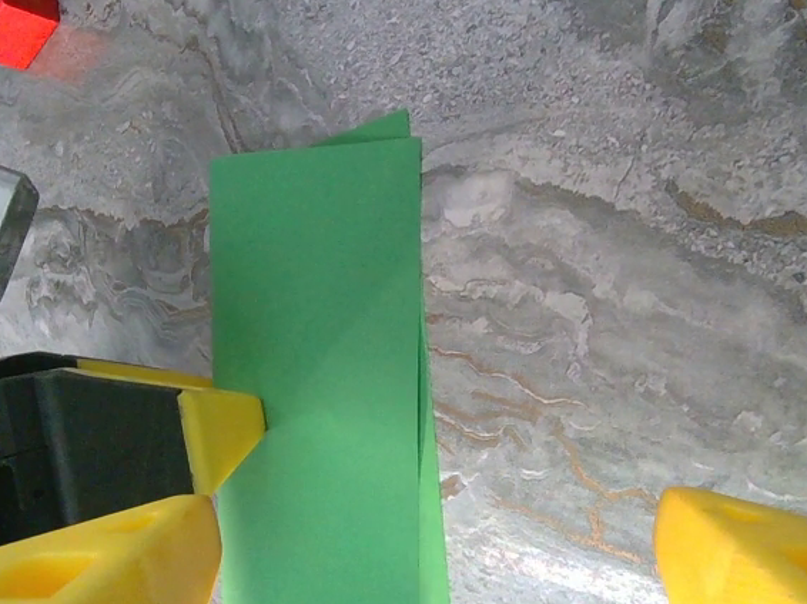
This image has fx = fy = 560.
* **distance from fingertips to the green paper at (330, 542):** 11.7 centimetres
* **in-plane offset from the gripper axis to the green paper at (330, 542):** left: 3.6 centimetres; down: 8.5 centimetres
